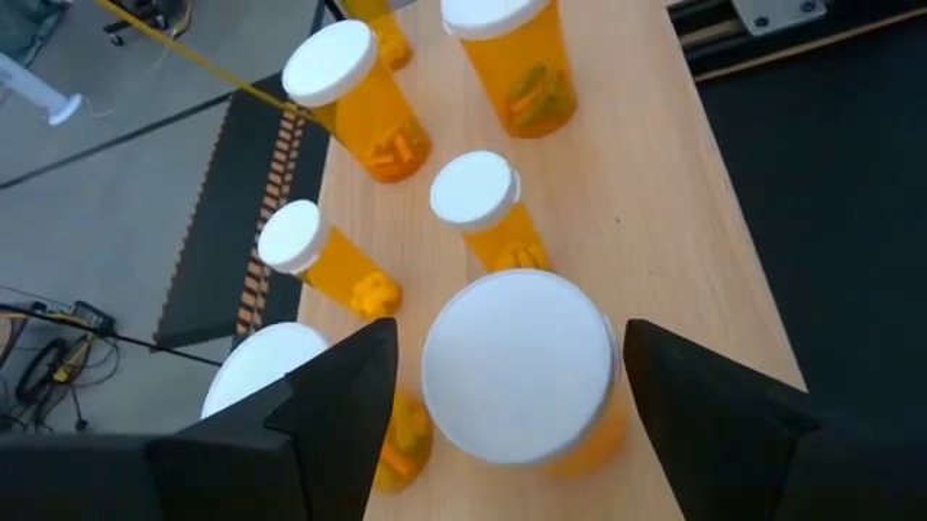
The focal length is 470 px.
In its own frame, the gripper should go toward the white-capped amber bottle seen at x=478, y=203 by 0.007 m left and 0.026 m up.
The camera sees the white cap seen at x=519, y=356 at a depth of 0.103 m.
